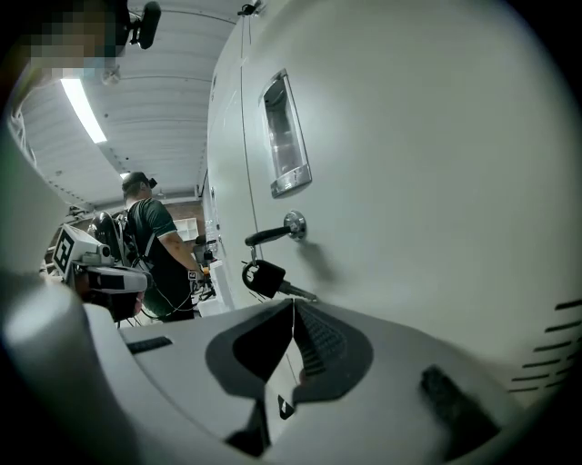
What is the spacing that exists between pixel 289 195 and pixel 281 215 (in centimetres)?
1.9

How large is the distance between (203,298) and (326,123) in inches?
116.85

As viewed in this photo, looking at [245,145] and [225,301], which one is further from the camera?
[225,301]

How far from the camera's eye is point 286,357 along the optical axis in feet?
0.532

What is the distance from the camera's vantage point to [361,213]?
62 mm

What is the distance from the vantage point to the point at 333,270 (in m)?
0.080

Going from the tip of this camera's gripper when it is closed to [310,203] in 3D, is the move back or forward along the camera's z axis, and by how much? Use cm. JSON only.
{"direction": "back", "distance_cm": 2.1}

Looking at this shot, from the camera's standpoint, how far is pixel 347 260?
0.233 feet

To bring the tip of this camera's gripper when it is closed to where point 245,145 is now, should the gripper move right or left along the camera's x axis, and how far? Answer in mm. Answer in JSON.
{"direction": "left", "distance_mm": 49}

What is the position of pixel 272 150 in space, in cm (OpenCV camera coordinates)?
(-1.7, -6.8, 10.5)

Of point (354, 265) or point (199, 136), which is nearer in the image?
point (354, 265)

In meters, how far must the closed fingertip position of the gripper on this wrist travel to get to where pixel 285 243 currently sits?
0.042

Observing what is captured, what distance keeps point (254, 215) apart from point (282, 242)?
5.6 centimetres

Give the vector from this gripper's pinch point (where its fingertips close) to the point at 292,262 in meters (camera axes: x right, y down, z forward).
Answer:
(0.007, -0.027, 0.003)

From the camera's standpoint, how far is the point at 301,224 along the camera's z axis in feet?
0.303

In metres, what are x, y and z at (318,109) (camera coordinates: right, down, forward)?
(0.016, -0.073, 0.066)

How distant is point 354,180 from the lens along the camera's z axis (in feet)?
0.201

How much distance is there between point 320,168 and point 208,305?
1831mm

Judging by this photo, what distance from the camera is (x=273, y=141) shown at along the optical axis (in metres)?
0.104

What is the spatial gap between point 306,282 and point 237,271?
19.9 cm

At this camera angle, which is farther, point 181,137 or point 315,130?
point 181,137

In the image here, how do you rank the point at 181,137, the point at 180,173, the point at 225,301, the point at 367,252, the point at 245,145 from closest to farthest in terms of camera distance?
the point at 367,252, the point at 245,145, the point at 225,301, the point at 181,137, the point at 180,173

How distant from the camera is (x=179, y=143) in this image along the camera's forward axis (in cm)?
176.5

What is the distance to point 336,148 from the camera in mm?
65

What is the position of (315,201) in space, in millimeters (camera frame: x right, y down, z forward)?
(14, -18, 83)

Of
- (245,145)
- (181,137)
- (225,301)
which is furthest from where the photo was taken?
(181,137)

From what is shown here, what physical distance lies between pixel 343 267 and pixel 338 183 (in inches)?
1.82
